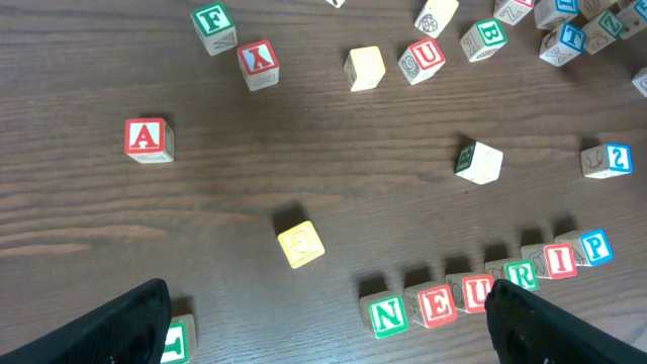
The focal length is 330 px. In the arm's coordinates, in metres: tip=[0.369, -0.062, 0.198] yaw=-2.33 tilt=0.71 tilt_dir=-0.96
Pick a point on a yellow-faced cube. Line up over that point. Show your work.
Yellow-faced cube: at (301, 246)
Where the gripper would land: (282, 274)
Offset right in the picture ≈ 0.012 m
Offset up in the picture ≈ 0.024 m
Picture right, in the arm's axes = (cos(yaw), sin(yaw)) = (cos(-2.33), sin(-2.33)) = (-0.688, -0.725)
Picture up, in the arm's axes = (-sin(yaw), cos(yaw)) = (0.725, -0.688)
Move = offset right × picture right + offset up × picture up = 0.012 × (-0.688, -0.725) + 0.024 × (0.725, -0.688) = (0.009, -0.025) m
Goal = tip + move = (0.369, -0.062) + (0.009, -0.025) = (0.378, -0.087) m
Length of the move = √(0.009² + (-0.025)²) = 0.027 m
Lined up to begin with (within 0.02 m)? 0.027 ≥ 0.02, so no
